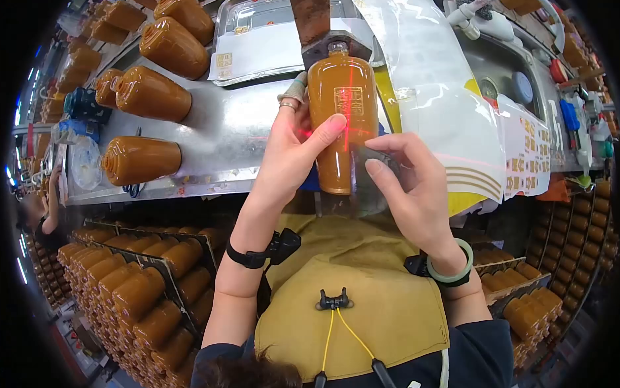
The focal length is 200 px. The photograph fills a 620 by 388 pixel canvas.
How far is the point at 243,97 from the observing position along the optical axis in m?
0.335

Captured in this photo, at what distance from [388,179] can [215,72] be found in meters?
0.370

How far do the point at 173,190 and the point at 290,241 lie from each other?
0.287 metres

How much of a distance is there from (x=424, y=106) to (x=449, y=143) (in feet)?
0.264

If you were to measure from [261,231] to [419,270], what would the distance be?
24.4 centimetres

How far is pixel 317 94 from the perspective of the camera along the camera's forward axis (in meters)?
0.215

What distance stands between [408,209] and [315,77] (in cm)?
17.7

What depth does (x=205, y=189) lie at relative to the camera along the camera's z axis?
1.194 feet

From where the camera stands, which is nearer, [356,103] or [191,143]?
[356,103]

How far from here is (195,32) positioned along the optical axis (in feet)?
0.850

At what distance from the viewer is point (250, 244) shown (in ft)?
0.834

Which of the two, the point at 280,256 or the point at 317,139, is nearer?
the point at 317,139

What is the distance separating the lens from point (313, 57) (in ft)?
0.750

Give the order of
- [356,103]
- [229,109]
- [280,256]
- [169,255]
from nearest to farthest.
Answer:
[356,103] → [280,256] → [229,109] → [169,255]

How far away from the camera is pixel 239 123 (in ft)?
1.129

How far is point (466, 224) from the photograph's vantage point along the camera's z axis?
1008 mm

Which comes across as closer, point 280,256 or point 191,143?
point 280,256

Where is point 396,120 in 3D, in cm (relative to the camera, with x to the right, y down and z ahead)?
(14.6, -12.4, 30.6)

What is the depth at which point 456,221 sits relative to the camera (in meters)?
0.996

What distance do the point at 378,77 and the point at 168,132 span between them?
1.473 ft

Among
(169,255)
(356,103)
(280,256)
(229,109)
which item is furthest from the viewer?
(169,255)

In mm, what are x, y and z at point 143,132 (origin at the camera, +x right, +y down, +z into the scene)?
(-426, -152, 369)

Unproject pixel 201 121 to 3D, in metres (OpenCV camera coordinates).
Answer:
(-0.221, -0.145, 0.350)
